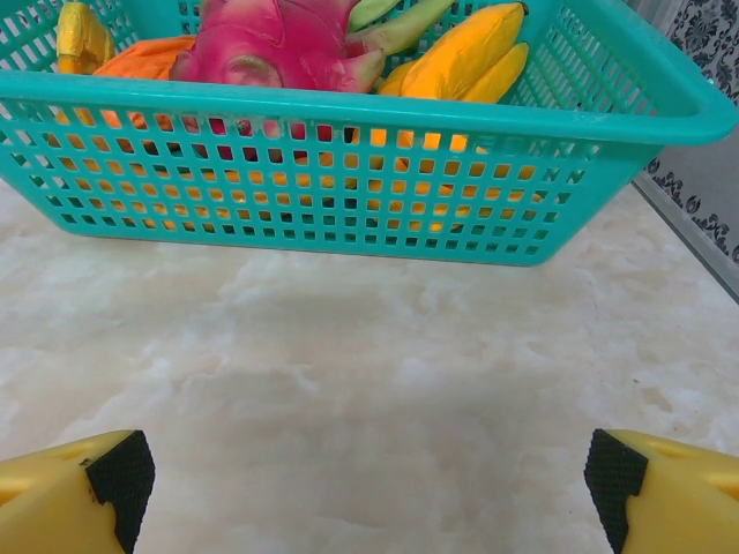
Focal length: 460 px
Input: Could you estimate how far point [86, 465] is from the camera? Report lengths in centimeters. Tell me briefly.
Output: Maybe 7.4 cm.
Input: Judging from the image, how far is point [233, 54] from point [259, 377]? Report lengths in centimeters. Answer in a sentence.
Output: It's about 15.7 cm.
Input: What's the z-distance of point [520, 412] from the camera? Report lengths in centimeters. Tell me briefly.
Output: 19.5 cm.
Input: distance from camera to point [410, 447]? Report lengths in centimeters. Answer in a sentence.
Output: It's about 18.2 cm away.
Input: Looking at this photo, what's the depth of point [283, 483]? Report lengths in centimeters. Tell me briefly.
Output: Approximately 17.0 cm.
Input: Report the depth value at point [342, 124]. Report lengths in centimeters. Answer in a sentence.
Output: The depth is 16.8 cm.
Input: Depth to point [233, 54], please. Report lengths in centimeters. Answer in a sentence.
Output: I'd estimate 22.2 cm.
